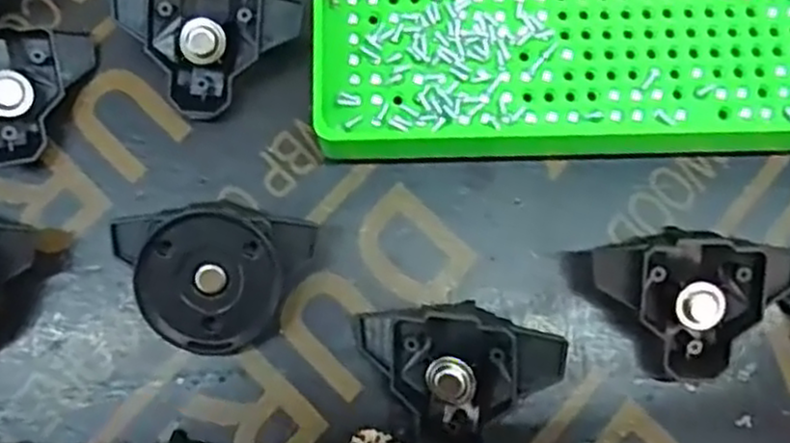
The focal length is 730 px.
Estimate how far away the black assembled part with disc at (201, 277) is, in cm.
22.1
